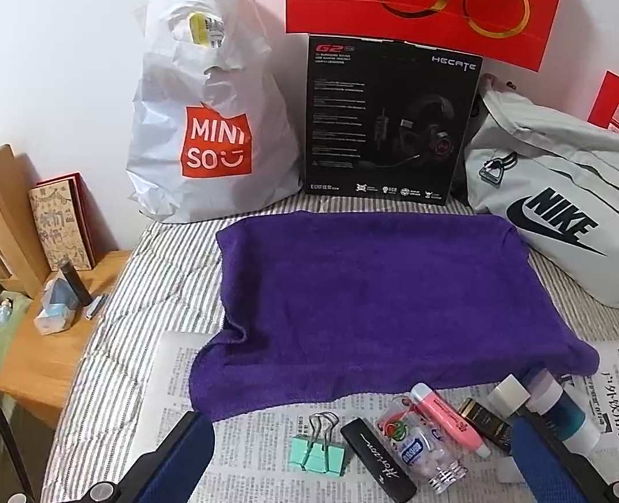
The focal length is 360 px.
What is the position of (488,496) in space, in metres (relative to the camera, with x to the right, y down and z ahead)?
(0.136, 0.189, 0.201)

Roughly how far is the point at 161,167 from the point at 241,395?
308 millimetres

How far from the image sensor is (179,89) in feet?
1.15

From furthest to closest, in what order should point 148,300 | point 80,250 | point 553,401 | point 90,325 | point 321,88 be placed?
1. point 80,250
2. point 90,325
3. point 321,88
4. point 148,300
5. point 553,401

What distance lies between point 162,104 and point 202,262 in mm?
205

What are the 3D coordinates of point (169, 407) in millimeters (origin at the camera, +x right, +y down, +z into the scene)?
(-131, 133, 279)

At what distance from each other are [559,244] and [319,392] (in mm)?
353

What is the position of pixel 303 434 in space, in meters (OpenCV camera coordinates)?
(-0.009, 0.147, 0.260)

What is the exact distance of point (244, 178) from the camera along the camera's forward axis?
433 millimetres

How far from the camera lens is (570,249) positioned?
0.36m

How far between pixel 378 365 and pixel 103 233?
718 millimetres

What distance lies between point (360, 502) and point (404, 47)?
464mm

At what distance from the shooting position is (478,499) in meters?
0.20

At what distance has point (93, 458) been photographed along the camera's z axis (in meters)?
0.24

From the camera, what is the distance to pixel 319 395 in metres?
0.28

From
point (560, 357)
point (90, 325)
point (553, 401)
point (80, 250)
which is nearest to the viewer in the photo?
point (553, 401)

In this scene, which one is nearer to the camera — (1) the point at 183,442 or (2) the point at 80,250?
(1) the point at 183,442

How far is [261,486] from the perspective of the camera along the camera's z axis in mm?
225

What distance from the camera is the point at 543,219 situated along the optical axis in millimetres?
386

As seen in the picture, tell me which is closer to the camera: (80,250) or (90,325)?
(90,325)

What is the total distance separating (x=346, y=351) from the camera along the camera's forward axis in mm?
315

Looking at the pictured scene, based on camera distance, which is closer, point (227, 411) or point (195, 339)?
point (227, 411)

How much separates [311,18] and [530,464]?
0.45 meters
